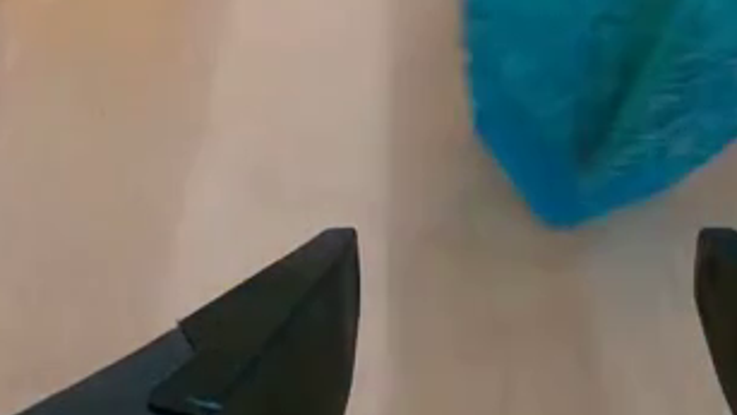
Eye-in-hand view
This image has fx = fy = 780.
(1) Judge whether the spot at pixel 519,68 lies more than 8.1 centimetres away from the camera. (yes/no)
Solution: Yes
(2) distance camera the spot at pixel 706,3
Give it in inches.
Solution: 4.8
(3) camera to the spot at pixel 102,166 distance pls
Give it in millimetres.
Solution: 188
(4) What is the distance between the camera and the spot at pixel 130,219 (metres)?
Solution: 0.180
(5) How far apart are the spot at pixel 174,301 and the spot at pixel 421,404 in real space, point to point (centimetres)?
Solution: 5.5
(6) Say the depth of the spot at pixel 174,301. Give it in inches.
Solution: 6.6
